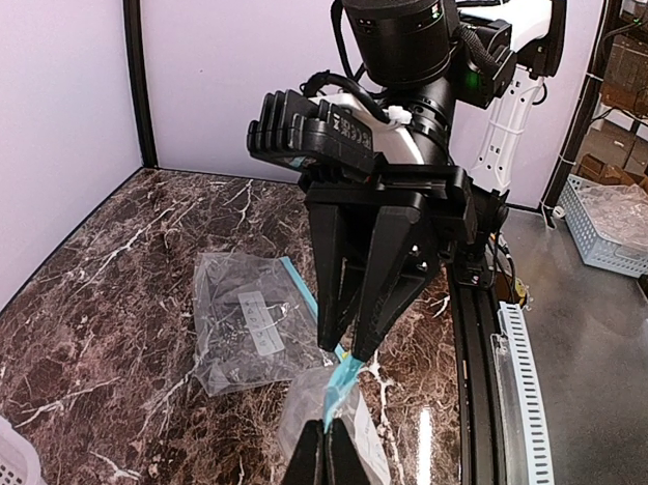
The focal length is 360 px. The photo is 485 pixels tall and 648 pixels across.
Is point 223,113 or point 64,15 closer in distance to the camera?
point 64,15

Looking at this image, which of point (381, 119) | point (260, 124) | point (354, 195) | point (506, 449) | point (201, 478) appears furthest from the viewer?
point (506, 449)

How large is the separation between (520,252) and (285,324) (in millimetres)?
482

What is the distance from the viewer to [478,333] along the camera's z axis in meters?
0.49

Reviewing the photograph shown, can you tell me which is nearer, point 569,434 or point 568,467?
point 568,467

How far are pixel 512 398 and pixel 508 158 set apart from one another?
33.8 centimetres

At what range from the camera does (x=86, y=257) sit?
53.5cm

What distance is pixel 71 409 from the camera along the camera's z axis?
32.7 centimetres

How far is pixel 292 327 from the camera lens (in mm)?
469

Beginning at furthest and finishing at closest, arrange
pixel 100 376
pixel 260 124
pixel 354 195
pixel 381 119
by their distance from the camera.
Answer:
pixel 100 376 → pixel 354 195 → pixel 381 119 → pixel 260 124

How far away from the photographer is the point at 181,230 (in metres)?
0.61

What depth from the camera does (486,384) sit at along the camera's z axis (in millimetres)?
415

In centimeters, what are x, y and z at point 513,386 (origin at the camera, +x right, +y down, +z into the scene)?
(25.6, 19.2, 40.5)

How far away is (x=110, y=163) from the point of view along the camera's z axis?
70.9 centimetres

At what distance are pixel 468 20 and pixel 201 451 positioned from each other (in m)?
0.50

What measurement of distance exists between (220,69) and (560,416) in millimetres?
885

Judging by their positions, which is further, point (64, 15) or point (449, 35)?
point (64, 15)

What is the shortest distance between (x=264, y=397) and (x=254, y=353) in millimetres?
63

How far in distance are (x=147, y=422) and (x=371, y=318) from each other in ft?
1.07

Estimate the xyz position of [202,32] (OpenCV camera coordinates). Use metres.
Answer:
(-0.261, -0.456, 0.650)

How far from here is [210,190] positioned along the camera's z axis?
0.73 m

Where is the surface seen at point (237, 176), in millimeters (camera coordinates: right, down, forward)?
(-195, -150, 784)

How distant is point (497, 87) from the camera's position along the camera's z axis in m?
0.23
